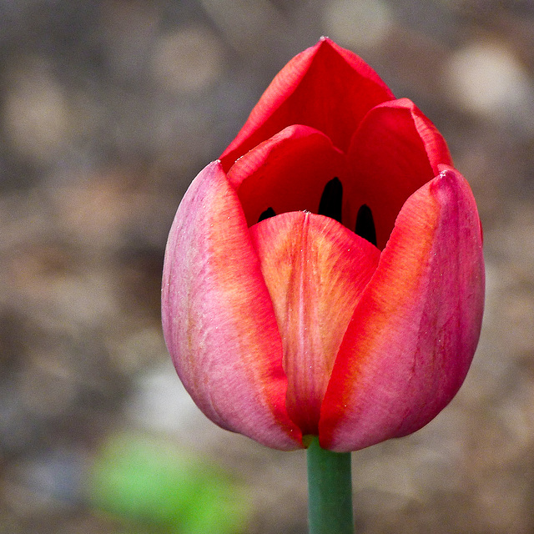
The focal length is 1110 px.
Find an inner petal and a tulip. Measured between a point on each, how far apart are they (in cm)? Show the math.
Inner petal: pixel (311, 299), depth: about 16.8 cm
Tulip: pixel (325, 265), depth: about 16.8 cm
Difference across the image: about 0.5 cm
Depth difference = 16.8 - 16.8 = 0.0 cm
Distance = sqrt(difference across the image^2 + depth difference^2) = sqrt(0.5^2 + 0.0^2) = 0.5 cm
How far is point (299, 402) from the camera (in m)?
0.171
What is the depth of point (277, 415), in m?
0.169
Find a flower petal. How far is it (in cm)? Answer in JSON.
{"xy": [224, 317], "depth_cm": 16.6}
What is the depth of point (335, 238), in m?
0.168
